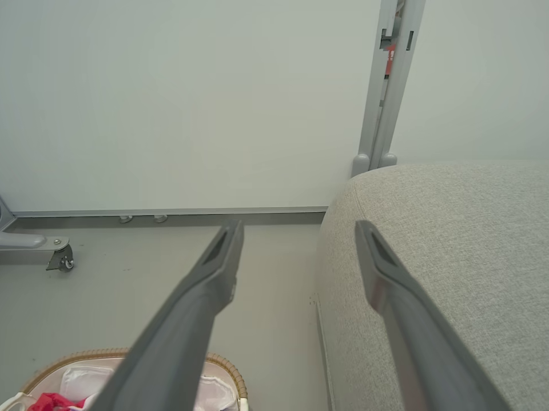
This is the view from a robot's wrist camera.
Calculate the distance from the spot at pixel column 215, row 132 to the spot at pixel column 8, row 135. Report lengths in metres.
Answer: 0.459
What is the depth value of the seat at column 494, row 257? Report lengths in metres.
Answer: 0.232
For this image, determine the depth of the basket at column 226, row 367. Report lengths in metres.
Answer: 0.361
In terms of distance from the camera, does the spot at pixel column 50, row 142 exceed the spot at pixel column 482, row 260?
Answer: Yes
